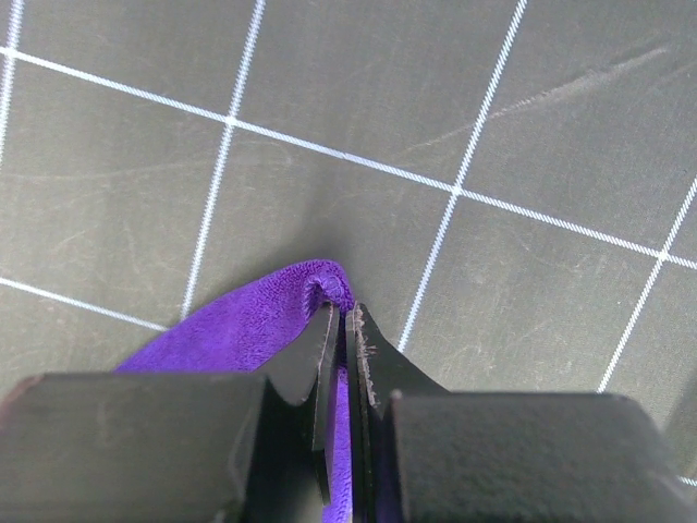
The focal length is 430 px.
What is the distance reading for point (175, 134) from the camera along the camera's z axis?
197 millimetres

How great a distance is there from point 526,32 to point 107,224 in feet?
0.70

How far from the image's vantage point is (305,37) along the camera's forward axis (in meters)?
0.19

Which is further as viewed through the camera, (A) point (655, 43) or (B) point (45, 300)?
(B) point (45, 300)

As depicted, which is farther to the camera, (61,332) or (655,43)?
(61,332)

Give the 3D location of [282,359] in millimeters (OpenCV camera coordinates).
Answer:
(-14, 21, 91)

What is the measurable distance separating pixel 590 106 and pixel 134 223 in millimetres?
220

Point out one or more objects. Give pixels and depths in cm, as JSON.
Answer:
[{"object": "mat", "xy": [523, 153], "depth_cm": 19.5}, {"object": "purple towel", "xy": [261, 316], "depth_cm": 19.6}]

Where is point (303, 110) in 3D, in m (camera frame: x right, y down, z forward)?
(-0.021, -0.068, 0.194)

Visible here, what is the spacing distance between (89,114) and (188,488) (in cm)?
21.5

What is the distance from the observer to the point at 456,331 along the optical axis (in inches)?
8.35

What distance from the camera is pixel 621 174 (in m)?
0.20

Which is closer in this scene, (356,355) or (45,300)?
(356,355)

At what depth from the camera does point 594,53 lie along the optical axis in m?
0.19

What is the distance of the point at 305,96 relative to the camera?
19.3 centimetres

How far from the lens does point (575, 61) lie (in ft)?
0.61

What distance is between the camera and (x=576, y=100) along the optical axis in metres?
0.19

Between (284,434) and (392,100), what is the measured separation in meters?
0.17
